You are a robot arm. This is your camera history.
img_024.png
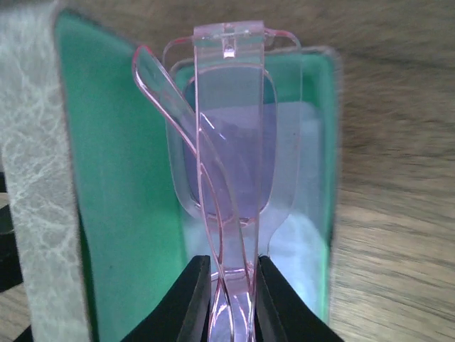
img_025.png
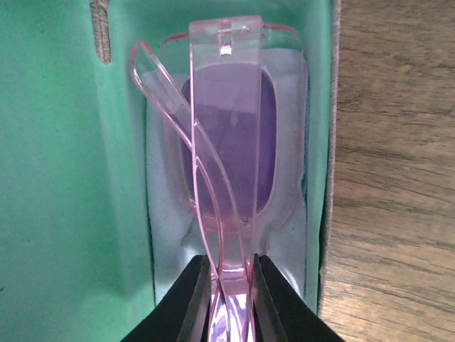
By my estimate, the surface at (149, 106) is 9.5 centimetres from the camera.
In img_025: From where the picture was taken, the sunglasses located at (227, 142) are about 9.3 centimetres away.
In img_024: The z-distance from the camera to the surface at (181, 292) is 6.7 centimetres.
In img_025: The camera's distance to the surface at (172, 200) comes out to 9.9 centimetres.
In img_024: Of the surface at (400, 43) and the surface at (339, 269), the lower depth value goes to the surface at (400, 43).
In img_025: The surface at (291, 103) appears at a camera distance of 9.0 centimetres.
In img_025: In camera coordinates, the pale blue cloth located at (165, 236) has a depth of 10.2 centimetres.
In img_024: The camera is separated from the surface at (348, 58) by 11.1 centimetres.
